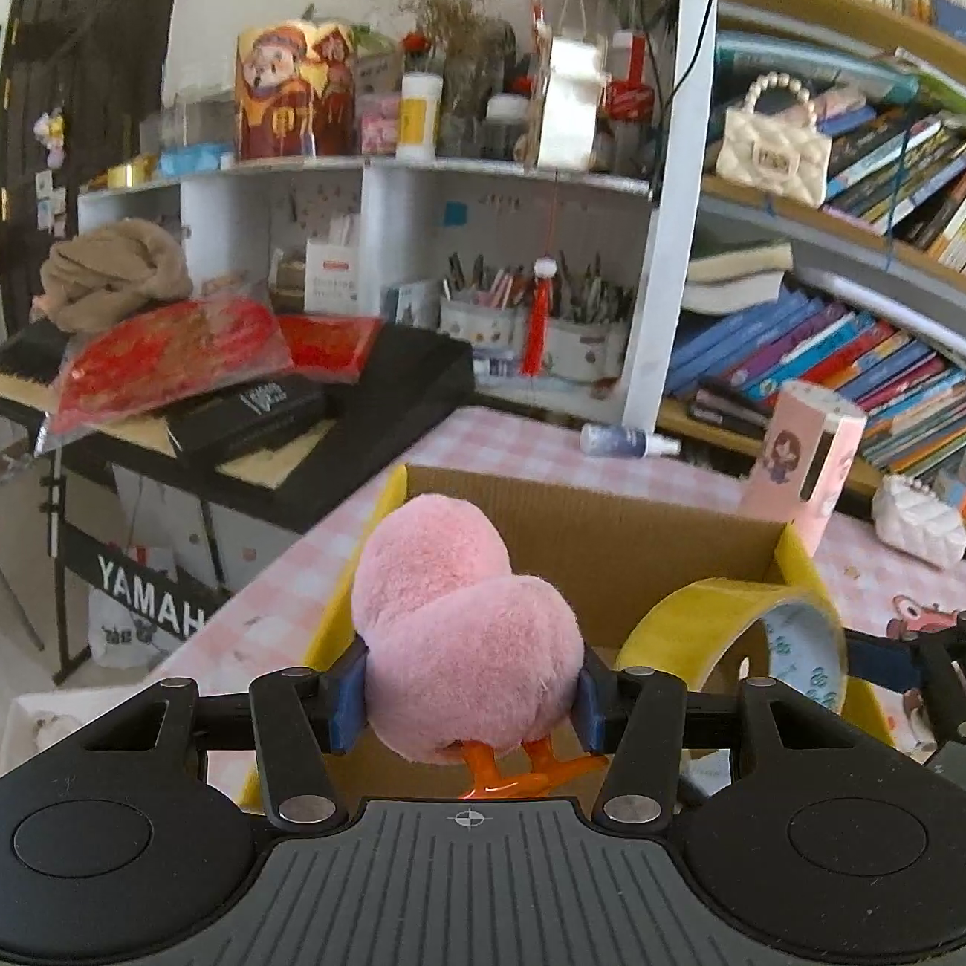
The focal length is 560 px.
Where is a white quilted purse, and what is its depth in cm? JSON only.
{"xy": [773, 155], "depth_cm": 42.4}
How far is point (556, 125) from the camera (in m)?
0.446
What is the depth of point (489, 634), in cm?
11.0
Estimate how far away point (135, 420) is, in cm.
55.4
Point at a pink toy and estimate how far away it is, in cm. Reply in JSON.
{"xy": [475, 652], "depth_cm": 10.9}
